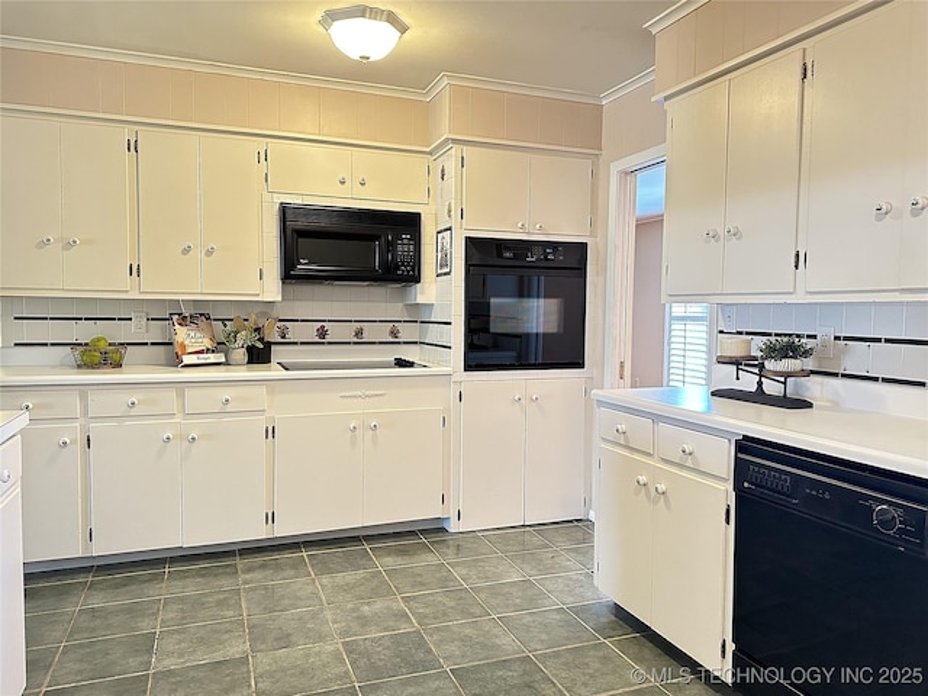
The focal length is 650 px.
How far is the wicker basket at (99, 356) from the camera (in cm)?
329.7
